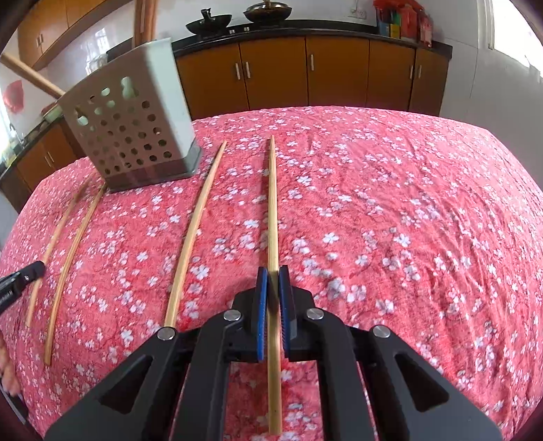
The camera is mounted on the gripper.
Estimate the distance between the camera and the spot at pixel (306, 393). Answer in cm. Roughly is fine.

8

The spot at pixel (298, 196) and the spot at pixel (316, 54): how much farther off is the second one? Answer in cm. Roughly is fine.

79

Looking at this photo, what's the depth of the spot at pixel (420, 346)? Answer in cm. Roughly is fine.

9

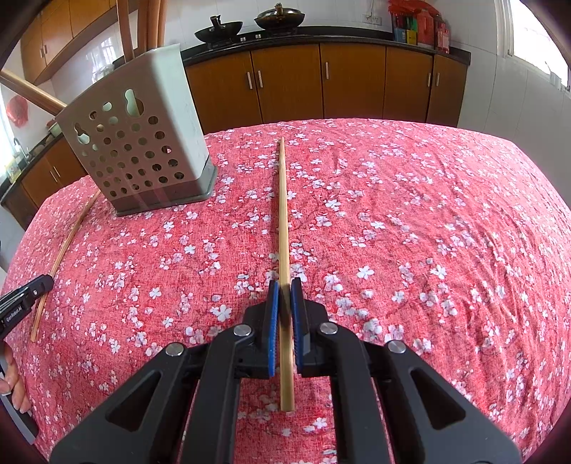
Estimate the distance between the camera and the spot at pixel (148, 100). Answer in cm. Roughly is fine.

12

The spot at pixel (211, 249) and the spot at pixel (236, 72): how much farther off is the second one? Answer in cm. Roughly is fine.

81

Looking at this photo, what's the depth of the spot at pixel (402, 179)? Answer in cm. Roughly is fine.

19

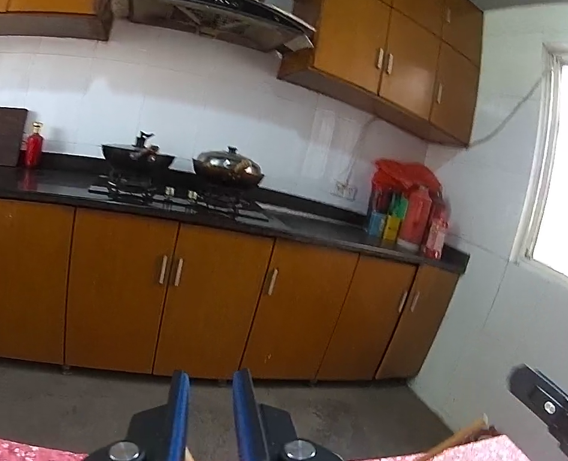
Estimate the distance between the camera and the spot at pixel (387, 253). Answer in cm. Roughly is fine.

168

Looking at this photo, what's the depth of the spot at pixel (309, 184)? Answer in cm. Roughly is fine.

207

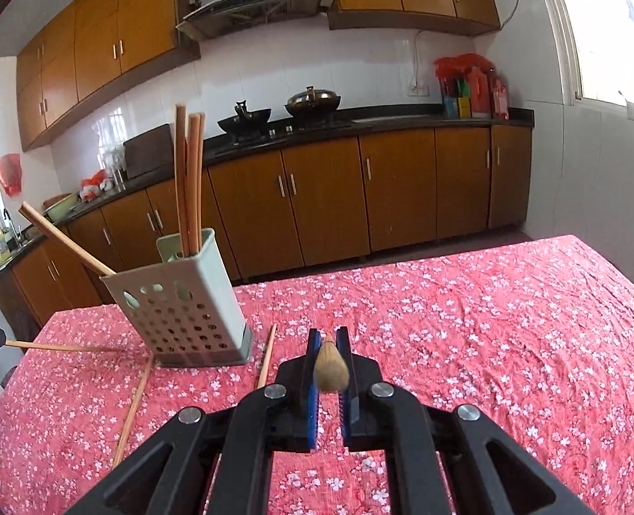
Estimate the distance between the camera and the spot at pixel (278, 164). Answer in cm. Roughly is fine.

129

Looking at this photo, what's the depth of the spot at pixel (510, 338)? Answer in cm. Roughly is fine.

25

